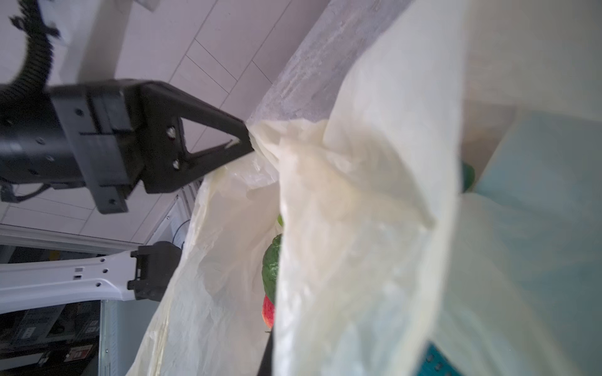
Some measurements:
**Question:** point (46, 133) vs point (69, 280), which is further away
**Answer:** Point (69, 280) is further.

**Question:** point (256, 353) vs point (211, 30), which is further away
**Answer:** Point (211, 30) is further.

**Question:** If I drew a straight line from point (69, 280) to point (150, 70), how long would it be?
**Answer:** About 16.1 in apart.

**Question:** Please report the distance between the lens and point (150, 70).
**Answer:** Roughly 18.4 in from the viewpoint.

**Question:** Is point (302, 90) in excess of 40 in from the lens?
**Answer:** No.

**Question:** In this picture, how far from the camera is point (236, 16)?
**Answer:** Approximately 18.9 in.

